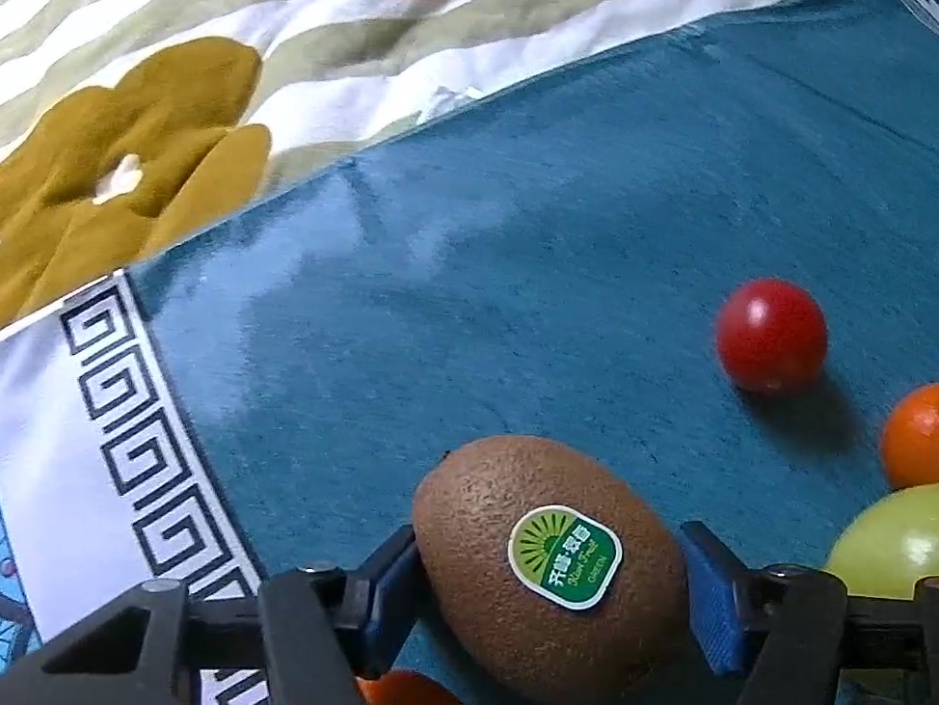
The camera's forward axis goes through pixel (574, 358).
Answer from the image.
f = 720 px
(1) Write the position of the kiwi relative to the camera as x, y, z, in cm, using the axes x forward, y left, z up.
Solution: (12.8, -0.1, -3.6)
